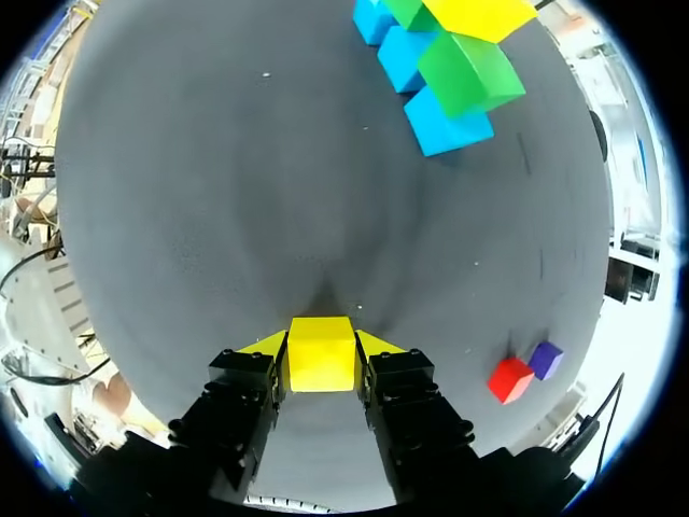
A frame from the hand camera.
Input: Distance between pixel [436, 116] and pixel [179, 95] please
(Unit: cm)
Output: 13.9 cm
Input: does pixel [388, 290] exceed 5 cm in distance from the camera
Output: yes
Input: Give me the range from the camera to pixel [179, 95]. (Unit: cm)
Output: It's 8.8 cm away.
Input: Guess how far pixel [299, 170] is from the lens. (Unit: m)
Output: Close to 0.103 m.
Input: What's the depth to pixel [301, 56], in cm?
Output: Approximately 9.1 cm.
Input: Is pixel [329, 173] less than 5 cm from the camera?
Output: no
